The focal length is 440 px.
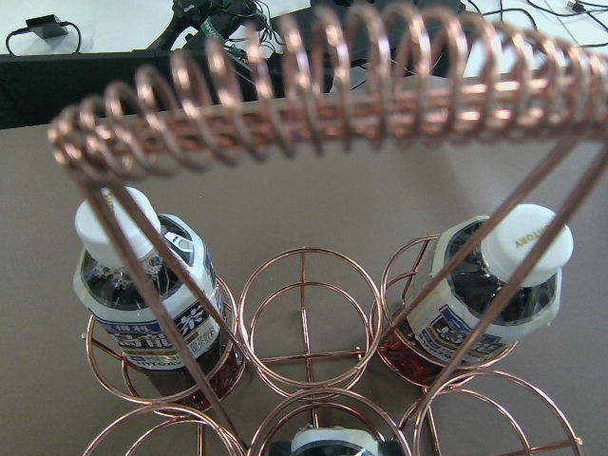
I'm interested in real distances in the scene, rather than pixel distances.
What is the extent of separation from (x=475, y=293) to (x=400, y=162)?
28.7cm

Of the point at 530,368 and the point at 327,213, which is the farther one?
the point at 327,213

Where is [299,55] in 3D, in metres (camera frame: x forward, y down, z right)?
(0.075, -0.030, -0.001)

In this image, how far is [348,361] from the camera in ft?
1.18

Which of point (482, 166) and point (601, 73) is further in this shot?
point (482, 166)

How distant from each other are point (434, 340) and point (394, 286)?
0.15 metres

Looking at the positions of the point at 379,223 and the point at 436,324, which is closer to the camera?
the point at 436,324

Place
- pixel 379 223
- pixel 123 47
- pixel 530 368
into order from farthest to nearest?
pixel 123 47
pixel 379 223
pixel 530 368

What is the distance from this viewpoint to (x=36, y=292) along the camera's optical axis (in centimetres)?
39.0

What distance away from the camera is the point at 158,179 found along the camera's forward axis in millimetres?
452

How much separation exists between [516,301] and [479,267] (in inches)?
0.85

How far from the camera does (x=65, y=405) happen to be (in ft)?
1.12

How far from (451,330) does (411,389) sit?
15.0 centimetres

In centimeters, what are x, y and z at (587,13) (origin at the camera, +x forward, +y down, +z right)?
(77.1, -38.2, 49.8)

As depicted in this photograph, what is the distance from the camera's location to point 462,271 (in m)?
0.20

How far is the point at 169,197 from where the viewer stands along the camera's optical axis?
0.44 meters

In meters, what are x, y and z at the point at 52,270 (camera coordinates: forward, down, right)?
(0.401, 0.036, -0.229)

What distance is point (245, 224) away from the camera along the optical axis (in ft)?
1.40

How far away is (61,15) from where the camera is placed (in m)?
0.76

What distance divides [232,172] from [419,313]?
0.28 m

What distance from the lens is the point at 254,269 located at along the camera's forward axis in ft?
1.32

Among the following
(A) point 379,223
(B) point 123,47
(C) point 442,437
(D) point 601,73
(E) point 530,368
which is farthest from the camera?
(B) point 123,47

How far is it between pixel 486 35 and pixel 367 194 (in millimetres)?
376
